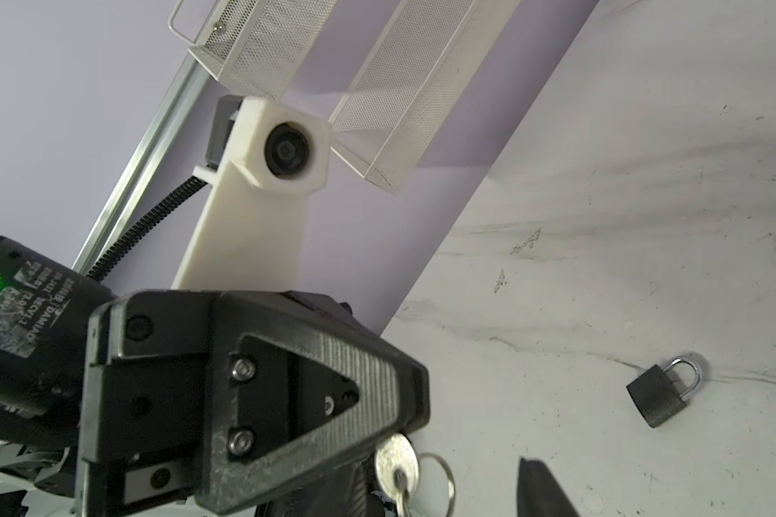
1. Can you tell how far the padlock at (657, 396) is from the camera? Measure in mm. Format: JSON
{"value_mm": 298}
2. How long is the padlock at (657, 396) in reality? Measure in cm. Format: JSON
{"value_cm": 5.3}
